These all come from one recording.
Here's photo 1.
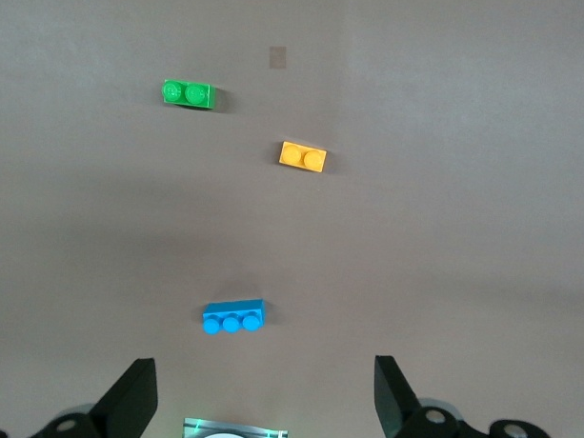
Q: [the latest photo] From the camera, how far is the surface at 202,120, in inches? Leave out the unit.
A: 21.9
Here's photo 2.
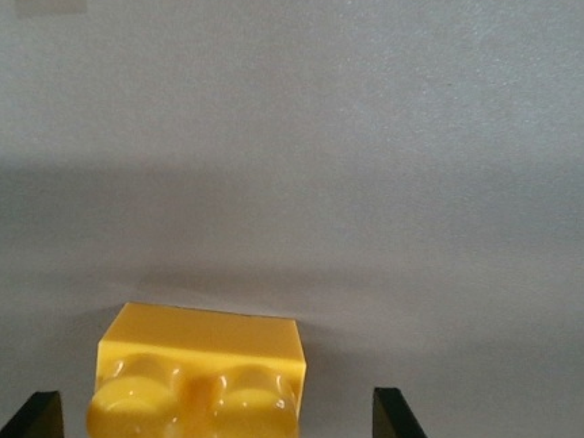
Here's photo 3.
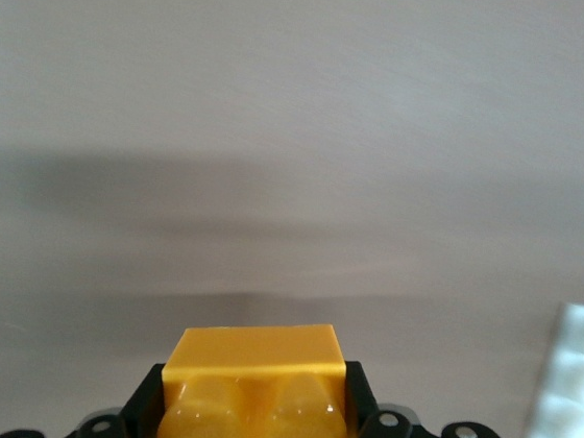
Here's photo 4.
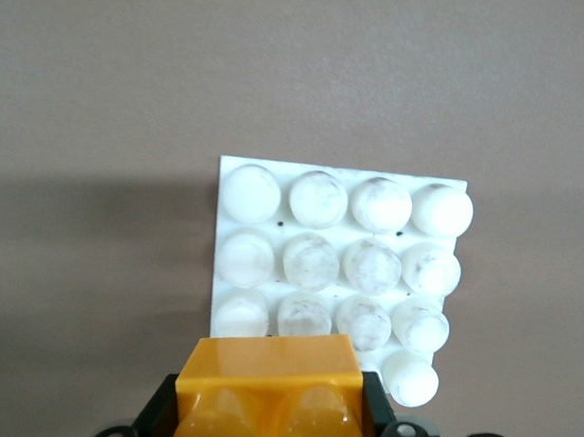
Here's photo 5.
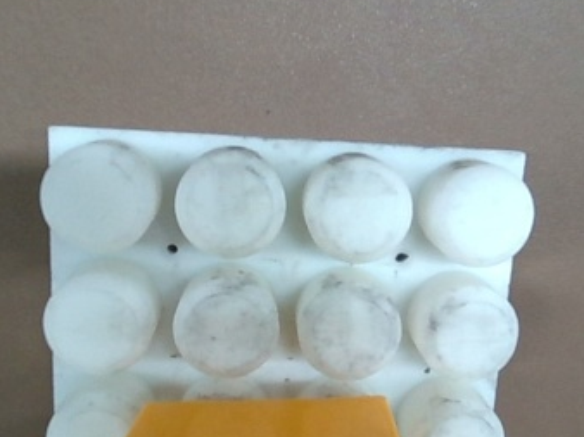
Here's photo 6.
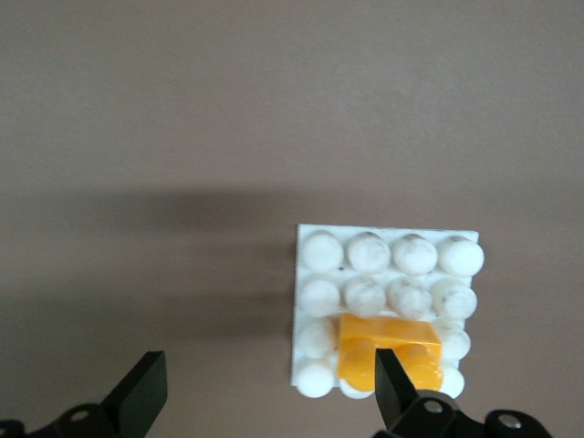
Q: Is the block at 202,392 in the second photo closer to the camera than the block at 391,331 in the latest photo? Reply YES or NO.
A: YES.
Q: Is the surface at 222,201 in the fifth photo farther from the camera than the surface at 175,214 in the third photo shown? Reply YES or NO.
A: NO.
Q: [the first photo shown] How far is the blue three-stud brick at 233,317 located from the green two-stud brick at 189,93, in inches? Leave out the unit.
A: 13.4
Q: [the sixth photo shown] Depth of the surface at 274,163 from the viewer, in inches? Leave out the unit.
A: 9.6
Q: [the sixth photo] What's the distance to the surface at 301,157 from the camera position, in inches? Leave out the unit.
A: 9.6
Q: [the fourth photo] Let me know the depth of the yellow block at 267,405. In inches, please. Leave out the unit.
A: 5.3
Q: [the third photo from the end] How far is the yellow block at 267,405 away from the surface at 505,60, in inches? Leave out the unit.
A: 7.9
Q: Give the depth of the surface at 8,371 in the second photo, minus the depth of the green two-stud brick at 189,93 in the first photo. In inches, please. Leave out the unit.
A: -12.3
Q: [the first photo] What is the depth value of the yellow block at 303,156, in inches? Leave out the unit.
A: 20.9
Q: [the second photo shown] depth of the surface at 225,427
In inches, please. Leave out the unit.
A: 5.7
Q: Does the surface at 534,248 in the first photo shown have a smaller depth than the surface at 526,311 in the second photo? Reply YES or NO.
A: NO.
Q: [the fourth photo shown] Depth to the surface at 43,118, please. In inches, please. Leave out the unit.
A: 7.7
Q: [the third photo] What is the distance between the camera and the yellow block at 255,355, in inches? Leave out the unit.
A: 5.8
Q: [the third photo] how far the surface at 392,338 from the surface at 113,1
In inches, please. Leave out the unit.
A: 9.3
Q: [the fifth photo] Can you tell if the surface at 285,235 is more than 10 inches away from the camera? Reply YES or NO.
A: NO.
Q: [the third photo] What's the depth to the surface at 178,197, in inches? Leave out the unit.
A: 8.4
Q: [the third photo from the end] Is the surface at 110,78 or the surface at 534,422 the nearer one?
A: surface at 110,78
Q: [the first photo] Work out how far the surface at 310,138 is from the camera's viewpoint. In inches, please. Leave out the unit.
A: 22.0
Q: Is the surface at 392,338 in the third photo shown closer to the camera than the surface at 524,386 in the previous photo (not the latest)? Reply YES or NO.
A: NO.
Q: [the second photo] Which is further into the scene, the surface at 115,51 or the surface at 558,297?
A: surface at 558,297
